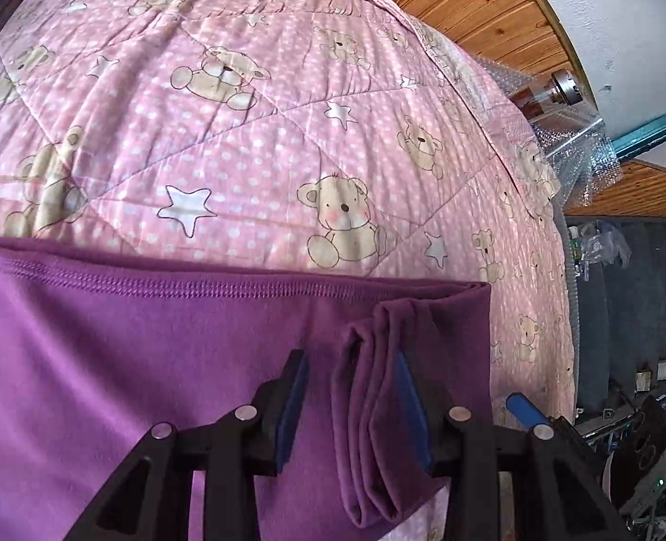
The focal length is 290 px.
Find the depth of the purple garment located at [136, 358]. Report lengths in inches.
4 in
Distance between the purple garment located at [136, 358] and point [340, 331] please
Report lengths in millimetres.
103 mm
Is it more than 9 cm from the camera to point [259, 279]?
yes
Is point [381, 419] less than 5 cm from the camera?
no
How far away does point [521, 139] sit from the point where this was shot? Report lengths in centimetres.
43 cm
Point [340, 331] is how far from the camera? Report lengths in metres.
0.15 m
